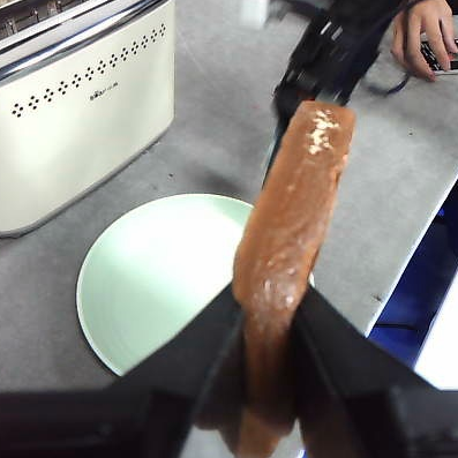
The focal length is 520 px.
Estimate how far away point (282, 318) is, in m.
0.104
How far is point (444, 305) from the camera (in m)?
0.495
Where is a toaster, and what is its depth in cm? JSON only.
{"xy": [27, 100], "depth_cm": 38.6}
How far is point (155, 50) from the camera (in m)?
0.487
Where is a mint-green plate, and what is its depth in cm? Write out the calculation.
Location: (160, 262)
Edge pixels: (85, 334), (228, 197)
Size in pixels = √((228 - 85)² + (334 - 197)²) = 198 px
Actual size ≈ 18.1 cm
Depth = focal length × actual size / size in pixels = 520 × 18.1 / 198 = 47.5 cm
